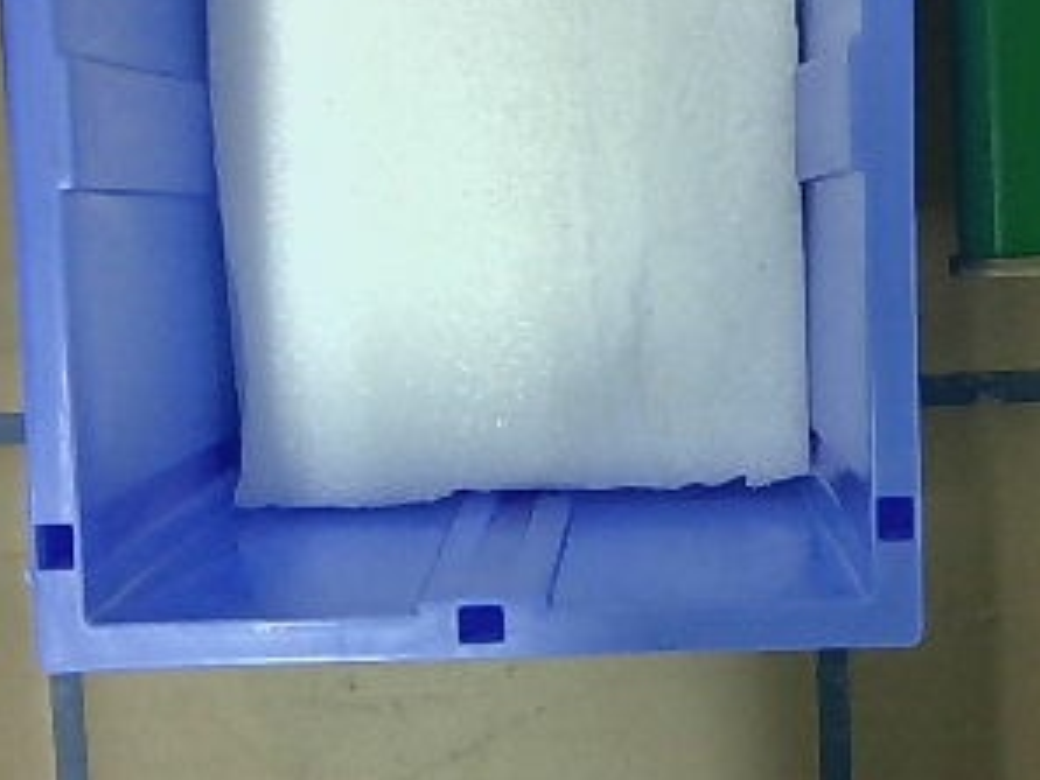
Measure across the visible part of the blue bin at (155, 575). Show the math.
Physical size ≈ 20.2 cm
Edge pixels: (8, 74), (908, 65)
Size in the image = sqrt((908 - 8)^2 + (74 - 65)^2) = 900 px
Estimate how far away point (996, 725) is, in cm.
51.9
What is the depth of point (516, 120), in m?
0.467
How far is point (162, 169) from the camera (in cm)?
42.6
